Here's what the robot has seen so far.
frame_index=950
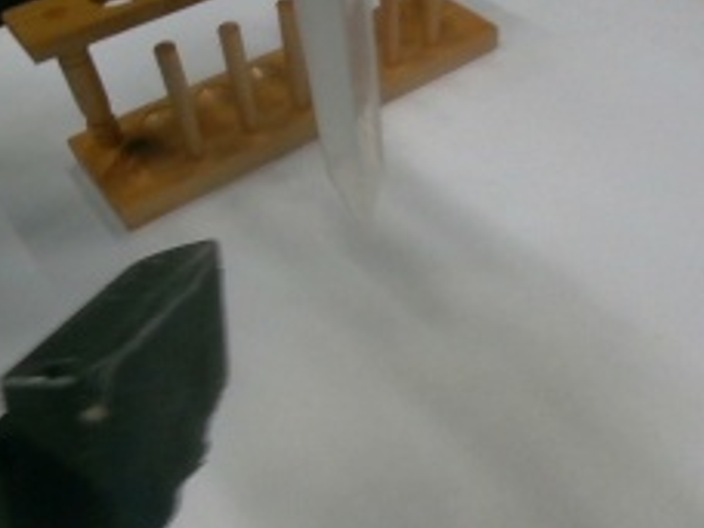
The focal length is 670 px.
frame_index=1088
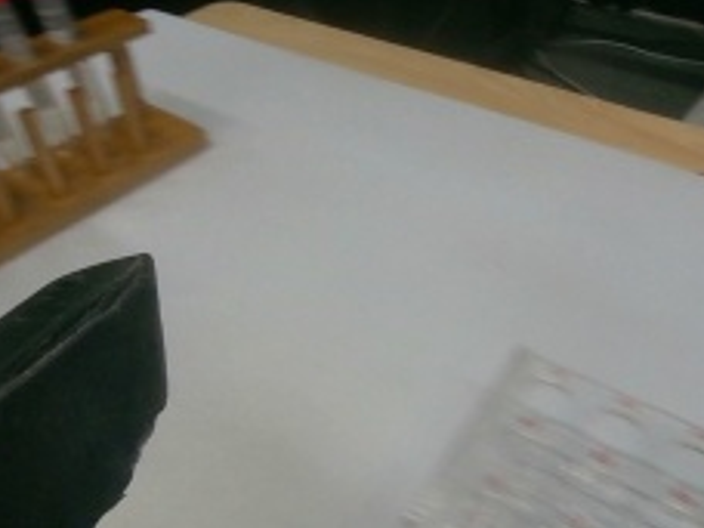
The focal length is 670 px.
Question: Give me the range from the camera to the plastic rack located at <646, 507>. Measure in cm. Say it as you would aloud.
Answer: Nineteen centimetres

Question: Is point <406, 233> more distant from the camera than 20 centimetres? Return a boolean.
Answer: True

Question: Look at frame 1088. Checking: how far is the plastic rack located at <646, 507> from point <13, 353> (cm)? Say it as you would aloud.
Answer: Eighteen centimetres

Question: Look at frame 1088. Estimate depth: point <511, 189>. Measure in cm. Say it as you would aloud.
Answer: Forty-two centimetres

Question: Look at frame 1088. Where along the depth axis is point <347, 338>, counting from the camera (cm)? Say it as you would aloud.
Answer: Thirty-four centimetres

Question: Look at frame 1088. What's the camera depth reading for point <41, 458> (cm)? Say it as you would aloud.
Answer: Seven centimetres

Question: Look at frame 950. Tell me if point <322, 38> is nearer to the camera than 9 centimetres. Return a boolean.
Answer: False

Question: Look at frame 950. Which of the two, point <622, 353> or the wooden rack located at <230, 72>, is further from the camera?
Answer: The wooden rack located at <230, 72>

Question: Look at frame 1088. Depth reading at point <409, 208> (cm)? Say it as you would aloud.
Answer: Forty-one centimetres

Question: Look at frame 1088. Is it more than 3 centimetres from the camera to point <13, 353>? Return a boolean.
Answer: True

